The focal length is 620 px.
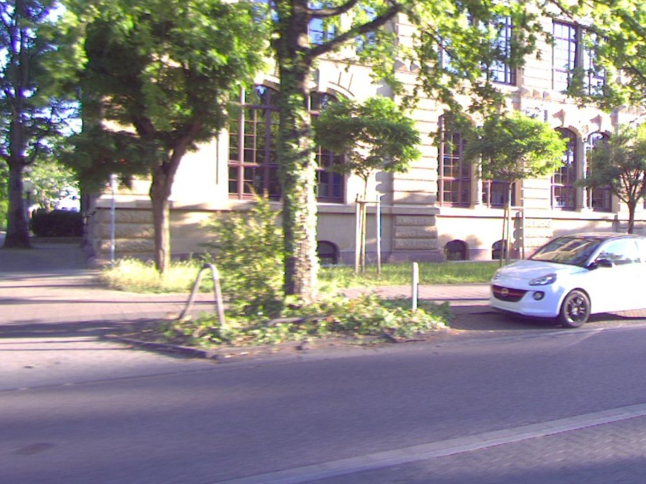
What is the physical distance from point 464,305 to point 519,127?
26.7 ft

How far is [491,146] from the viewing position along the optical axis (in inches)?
679

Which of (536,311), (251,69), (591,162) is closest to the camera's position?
(536,311)

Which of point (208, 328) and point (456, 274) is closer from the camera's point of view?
point (208, 328)

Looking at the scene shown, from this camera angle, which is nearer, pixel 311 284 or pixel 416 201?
pixel 311 284

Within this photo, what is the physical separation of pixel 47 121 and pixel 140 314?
28462mm

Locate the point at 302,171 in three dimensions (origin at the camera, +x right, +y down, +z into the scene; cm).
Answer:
(-26, -96, 893)

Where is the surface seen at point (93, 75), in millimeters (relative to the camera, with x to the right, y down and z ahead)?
(-4285, -3073, 12755)

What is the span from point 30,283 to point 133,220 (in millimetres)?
4524

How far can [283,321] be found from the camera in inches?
329

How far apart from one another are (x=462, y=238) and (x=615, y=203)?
8548mm

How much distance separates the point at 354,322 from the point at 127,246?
11514 millimetres

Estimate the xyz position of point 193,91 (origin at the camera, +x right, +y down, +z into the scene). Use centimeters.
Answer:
(-263, -305, 1363)

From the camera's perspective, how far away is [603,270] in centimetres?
959

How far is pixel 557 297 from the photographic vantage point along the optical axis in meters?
9.24

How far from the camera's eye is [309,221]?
9055 mm

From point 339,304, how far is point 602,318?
4.57 metres

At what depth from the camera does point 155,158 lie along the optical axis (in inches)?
559

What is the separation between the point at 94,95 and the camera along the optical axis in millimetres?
14025

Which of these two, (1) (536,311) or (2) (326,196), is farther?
(2) (326,196)

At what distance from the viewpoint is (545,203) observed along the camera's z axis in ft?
81.5

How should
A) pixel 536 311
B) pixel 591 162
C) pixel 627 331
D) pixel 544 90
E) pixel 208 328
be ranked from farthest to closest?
pixel 544 90 → pixel 591 162 → pixel 536 311 → pixel 627 331 → pixel 208 328

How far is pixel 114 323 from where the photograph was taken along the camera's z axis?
372 inches
